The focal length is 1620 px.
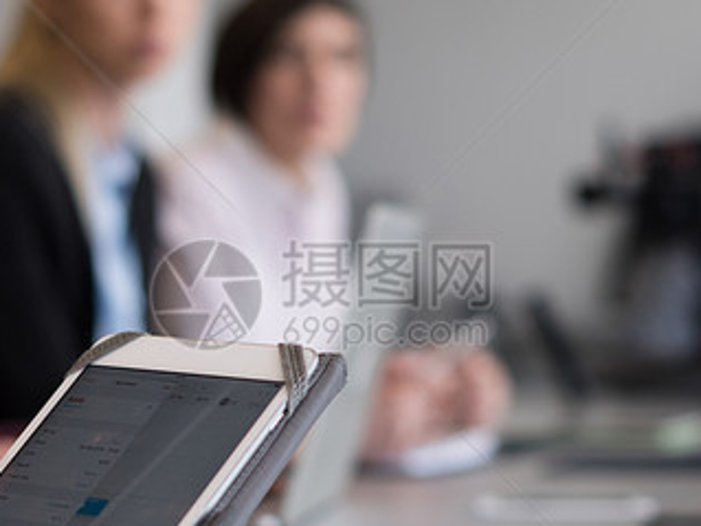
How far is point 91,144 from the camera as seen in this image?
185cm

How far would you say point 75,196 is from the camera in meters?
1.60

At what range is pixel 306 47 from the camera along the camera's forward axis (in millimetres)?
2750

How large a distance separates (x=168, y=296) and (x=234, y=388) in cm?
11

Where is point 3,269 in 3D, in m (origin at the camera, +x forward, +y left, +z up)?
(1.49, 0.32, -0.01)

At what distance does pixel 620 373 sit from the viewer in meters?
3.11

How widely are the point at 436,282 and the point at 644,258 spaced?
283cm

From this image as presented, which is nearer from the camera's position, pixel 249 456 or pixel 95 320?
pixel 249 456

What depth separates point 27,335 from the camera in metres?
1.42

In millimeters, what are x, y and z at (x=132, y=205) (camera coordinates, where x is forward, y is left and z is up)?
(1765, 238, 62)

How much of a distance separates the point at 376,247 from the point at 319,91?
1661 mm

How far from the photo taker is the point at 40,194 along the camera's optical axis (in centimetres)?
155

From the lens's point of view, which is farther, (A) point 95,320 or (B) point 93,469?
(A) point 95,320

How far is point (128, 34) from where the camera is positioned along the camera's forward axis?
2068 mm

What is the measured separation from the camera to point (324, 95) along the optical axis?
2.75 metres

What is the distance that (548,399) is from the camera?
3.04 m

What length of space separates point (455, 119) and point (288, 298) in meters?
3.64

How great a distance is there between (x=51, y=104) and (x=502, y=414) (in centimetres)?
84

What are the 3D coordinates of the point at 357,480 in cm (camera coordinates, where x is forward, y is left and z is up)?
(178, -1, -24)

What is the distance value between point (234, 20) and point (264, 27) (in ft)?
0.24
